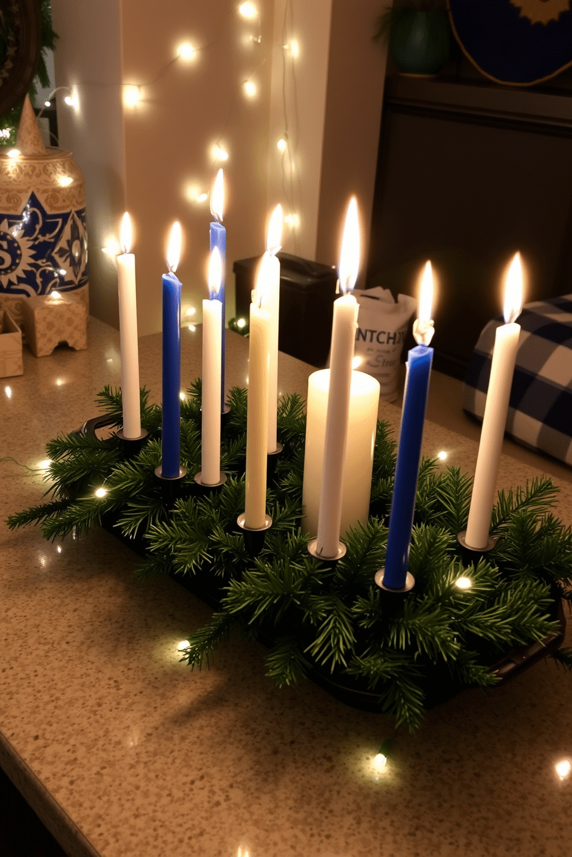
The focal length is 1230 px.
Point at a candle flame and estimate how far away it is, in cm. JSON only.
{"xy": [350, 249], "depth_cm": 85.6}
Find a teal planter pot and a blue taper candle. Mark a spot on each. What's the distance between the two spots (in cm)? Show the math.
Teal planter pot: at (420, 41), depth ≈ 263.1 cm
Blue taper candle: at (409, 442), depth ≈ 81.6 cm
Gap across the image ≈ 86.0 cm
Depth gap = 263.1 − 81.6 = 181.5 cm
Distance = √(gap across the image² + depth gap²) = √(86.0² + 181.5²) = 200.8 cm
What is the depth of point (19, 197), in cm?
181.9
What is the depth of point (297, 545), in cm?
96.3
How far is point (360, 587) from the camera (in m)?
0.94
